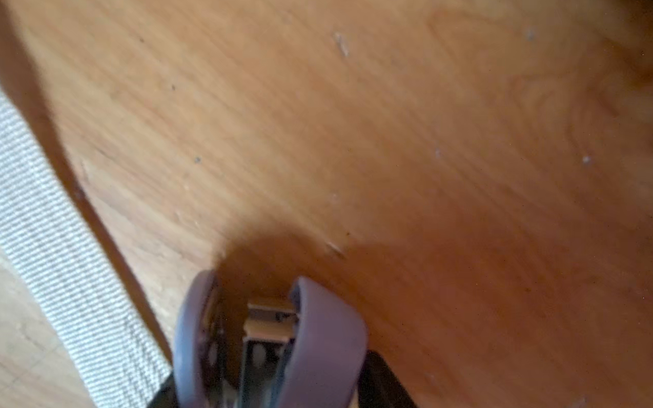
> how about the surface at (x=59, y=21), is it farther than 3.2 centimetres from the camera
yep
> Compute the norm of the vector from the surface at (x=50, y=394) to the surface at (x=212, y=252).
6.8 centimetres
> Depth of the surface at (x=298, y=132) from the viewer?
8.7 centimetres
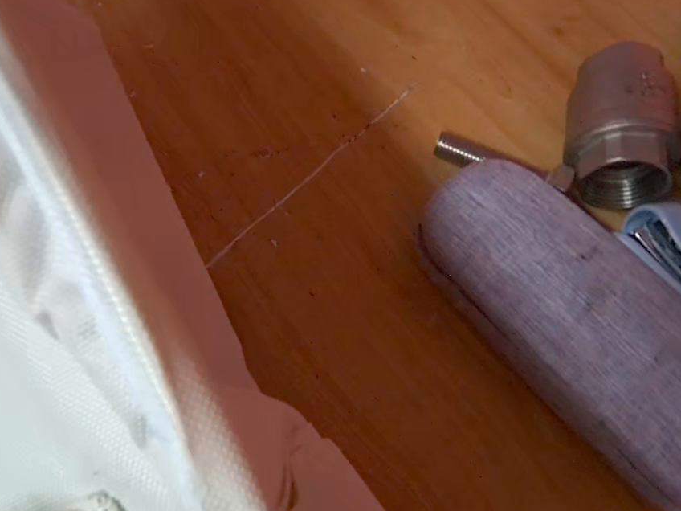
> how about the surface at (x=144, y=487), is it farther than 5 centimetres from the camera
yep
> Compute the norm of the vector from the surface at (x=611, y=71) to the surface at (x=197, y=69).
20.8 centimetres
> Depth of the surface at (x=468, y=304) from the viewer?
24.8 centimetres
